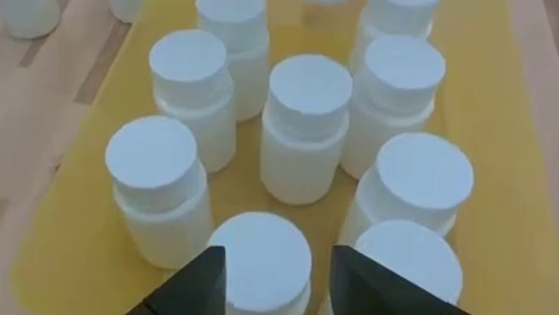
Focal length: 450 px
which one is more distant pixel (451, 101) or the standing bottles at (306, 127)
Pixel (451, 101)
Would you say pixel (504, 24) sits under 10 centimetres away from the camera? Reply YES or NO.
NO
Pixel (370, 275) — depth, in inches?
3.5 inches
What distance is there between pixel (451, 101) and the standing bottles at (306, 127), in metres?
0.134 metres
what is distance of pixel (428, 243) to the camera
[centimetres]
15.5 centimetres
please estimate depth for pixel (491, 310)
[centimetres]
21.5 centimetres
